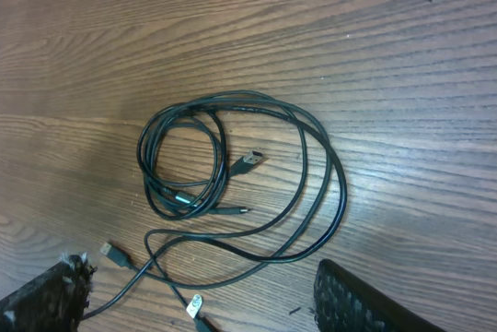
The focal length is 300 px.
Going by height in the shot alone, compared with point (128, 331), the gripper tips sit higher.
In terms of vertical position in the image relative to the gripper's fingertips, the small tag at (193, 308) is further down.
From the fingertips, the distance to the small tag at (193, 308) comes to 218 mm.
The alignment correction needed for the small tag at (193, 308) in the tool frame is 13 mm left and 173 mm down.
